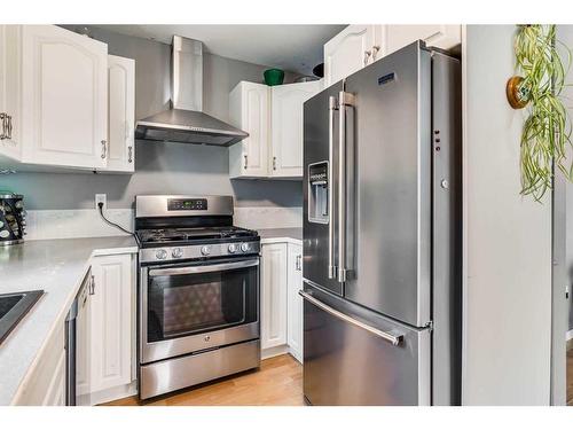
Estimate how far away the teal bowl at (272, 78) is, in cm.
255.1
